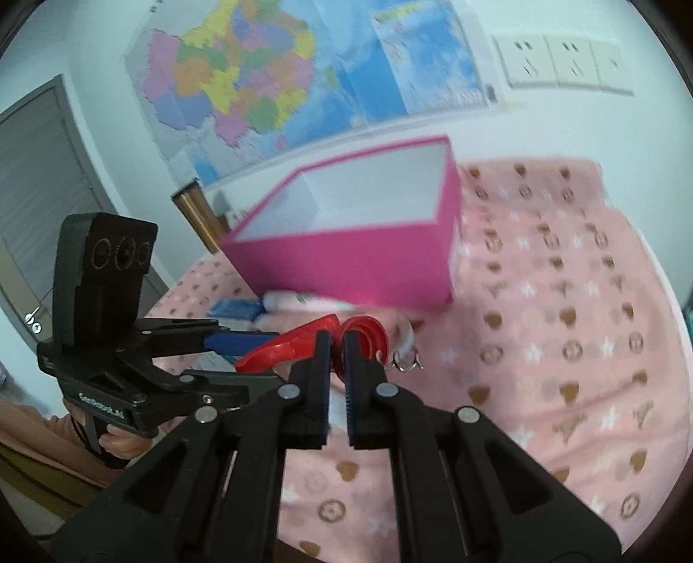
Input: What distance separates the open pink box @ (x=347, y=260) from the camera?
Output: Roughly 26.0 centimeters from the viewpoint.
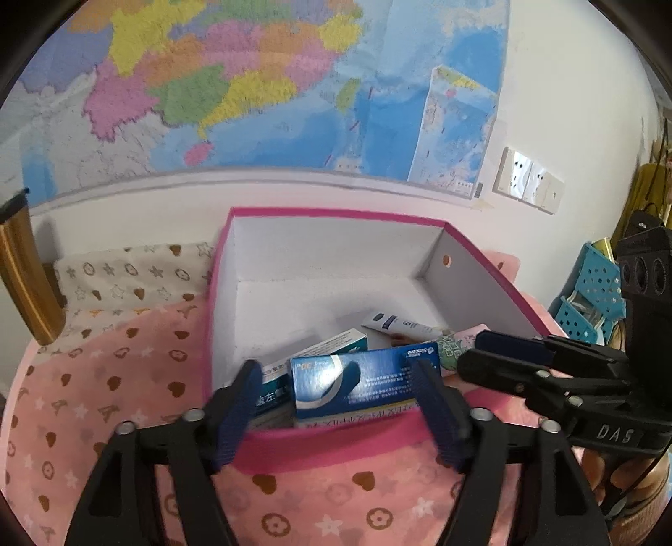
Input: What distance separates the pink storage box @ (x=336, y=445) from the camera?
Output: Roughly 13.1 centimeters from the viewpoint.
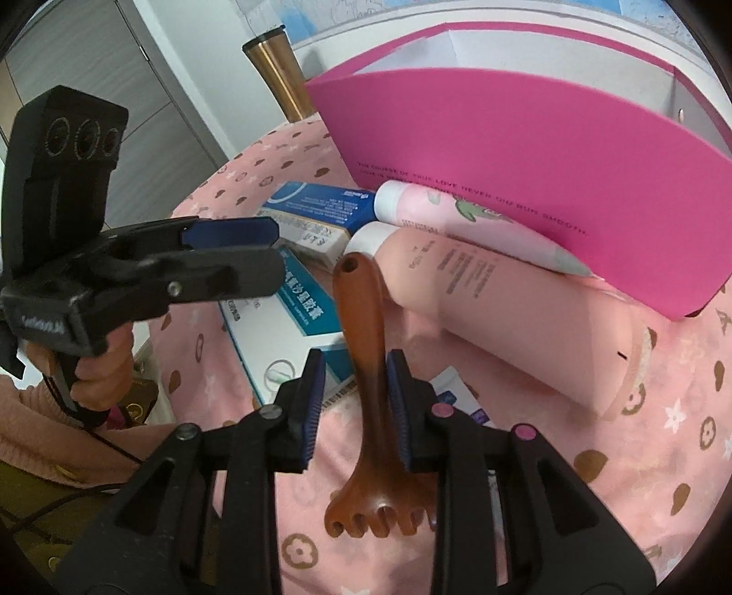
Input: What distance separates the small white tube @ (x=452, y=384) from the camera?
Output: Roughly 12.0 centimeters from the viewpoint.
